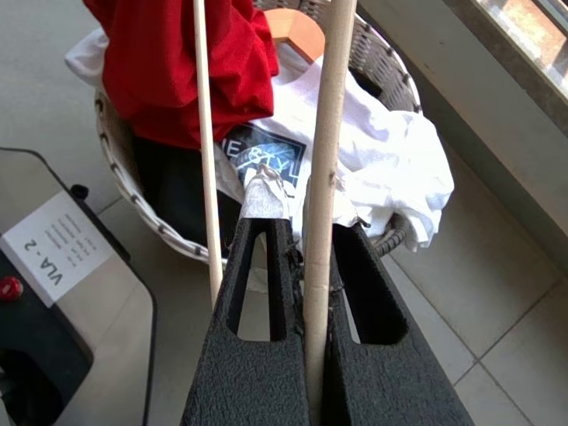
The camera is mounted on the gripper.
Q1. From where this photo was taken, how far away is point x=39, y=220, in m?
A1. Around 0.564 metres

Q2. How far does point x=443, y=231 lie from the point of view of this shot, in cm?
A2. Around 91.5 centimetres

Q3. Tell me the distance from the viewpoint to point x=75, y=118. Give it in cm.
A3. Around 85.1 centimetres

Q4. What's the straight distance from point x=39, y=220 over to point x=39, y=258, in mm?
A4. Around 43 millimetres

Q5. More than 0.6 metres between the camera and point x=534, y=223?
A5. Yep

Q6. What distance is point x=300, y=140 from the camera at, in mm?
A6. Around 536 millimetres

